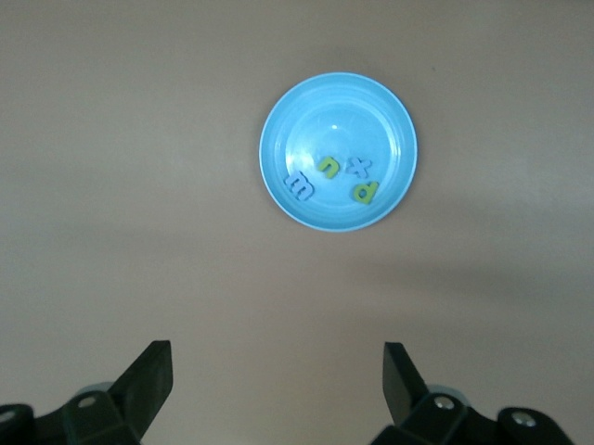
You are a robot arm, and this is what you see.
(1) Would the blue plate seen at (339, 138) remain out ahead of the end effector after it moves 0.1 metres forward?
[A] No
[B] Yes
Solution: B
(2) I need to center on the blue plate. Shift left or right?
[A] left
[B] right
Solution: B
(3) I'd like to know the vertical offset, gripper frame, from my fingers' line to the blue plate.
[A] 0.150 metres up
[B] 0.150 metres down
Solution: A
